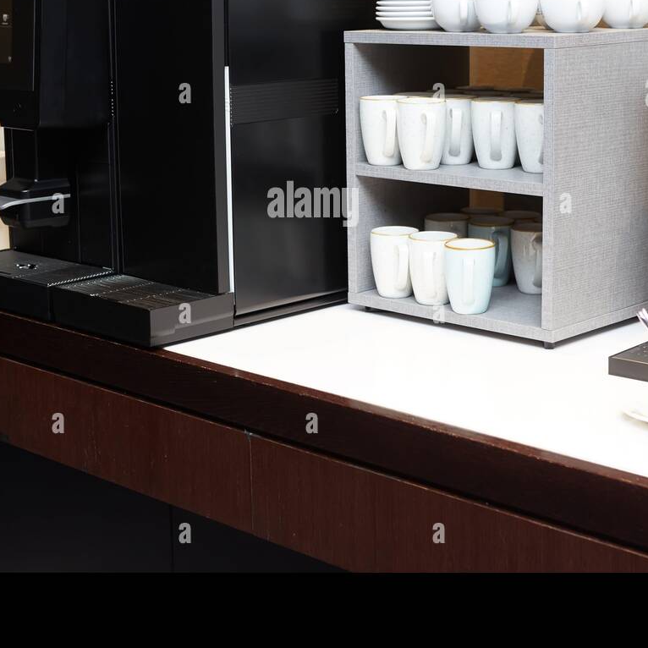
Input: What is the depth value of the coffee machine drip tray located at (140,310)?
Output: Approximately 2.58 metres.
